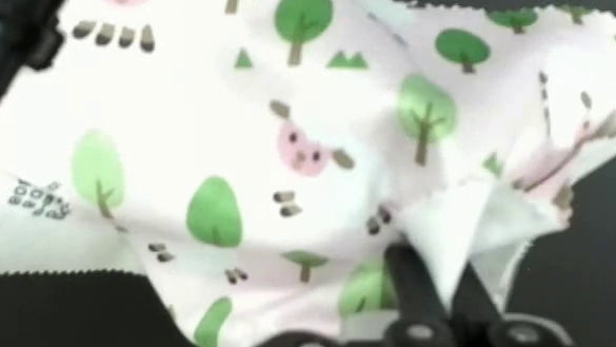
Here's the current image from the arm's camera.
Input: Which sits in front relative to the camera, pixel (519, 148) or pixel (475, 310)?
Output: pixel (475, 310)
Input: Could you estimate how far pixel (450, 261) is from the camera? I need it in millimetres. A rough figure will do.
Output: 157
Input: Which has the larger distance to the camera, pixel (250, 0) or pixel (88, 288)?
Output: pixel (88, 288)
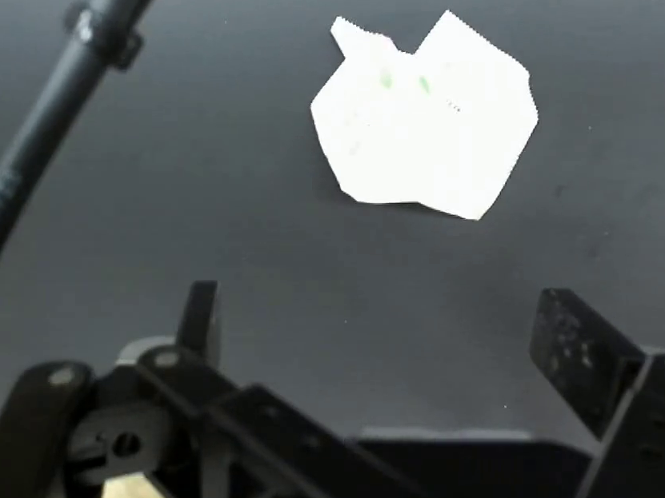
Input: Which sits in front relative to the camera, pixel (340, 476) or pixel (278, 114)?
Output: pixel (340, 476)
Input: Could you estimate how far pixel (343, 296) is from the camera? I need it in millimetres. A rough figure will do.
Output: 536
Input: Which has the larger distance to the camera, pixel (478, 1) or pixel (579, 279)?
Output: pixel (579, 279)
